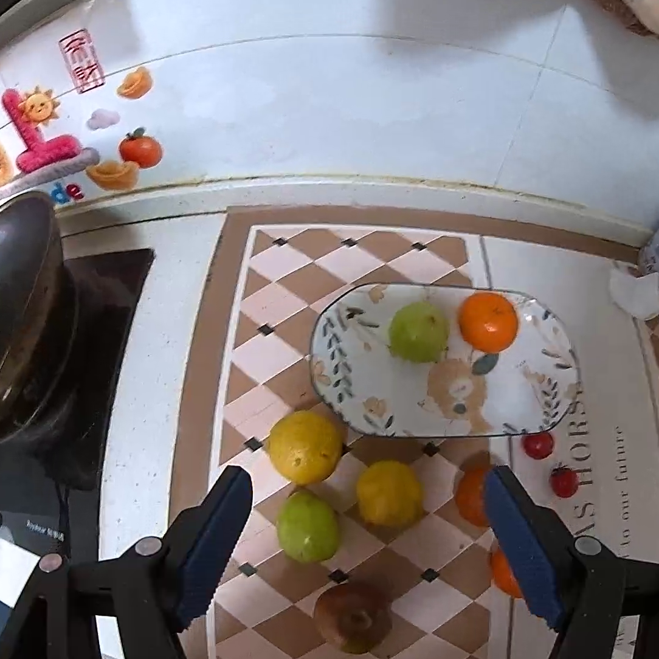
1. Is the lemon at pixel <386, 489>'s width under 10 cm?
Yes.
2. Depth comparison between the patterned plate and the lemon at pixel <386, 489>: which is farther?
patterned plate
3. Estimate the true distance between the patterned plate at pixel <525, 387> and the lemon at pixel <386, 489>. Answer in centimetres. Number only.
18.9
